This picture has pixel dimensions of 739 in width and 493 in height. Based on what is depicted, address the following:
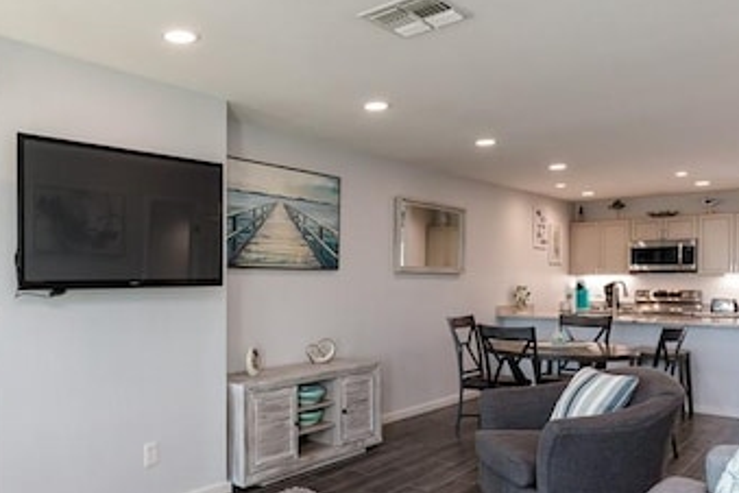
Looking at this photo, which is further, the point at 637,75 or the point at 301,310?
the point at 301,310

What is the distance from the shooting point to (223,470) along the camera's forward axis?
3.86 meters

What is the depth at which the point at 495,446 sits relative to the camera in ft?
11.7

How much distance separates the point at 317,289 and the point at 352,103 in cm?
167

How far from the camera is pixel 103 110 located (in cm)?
324

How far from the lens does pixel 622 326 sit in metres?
6.99

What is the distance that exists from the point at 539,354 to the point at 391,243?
5.33 feet

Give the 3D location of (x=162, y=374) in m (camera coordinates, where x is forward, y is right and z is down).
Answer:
(3.51, -1.20, 0.74)

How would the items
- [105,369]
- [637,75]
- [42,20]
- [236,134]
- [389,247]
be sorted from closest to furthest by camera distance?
1. [42,20]
2. [105,369]
3. [637,75]
4. [236,134]
5. [389,247]

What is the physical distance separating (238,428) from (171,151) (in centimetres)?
177

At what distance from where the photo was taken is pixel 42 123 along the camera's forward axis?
9.70ft

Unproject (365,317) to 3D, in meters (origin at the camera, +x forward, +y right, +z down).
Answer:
(5.77, -0.07, 0.64)

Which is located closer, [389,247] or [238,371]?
[238,371]

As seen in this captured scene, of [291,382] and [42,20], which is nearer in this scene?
[42,20]

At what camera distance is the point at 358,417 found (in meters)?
4.82

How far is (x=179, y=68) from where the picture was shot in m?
3.33

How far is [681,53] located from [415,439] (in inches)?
132

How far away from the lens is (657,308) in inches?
363

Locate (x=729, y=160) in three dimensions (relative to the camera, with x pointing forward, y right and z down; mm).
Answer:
(6520, 3210, -765)

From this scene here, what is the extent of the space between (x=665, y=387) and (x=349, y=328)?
2571 mm

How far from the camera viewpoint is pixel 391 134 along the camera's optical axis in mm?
5059

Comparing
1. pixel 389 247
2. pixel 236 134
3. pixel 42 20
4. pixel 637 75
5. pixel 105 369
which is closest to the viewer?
pixel 42 20

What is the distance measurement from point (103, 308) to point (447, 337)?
14.4 ft
